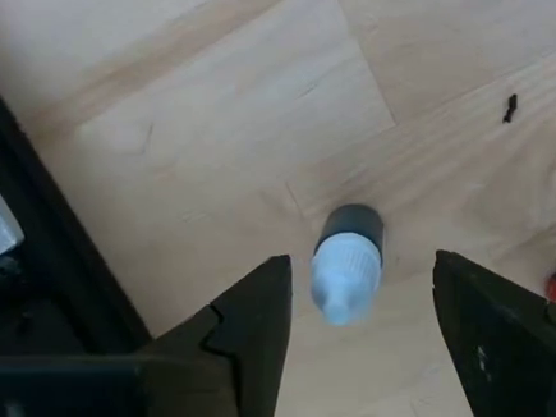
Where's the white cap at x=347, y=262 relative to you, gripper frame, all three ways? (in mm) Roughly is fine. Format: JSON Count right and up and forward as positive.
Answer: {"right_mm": -3, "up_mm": 0, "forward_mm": 0}
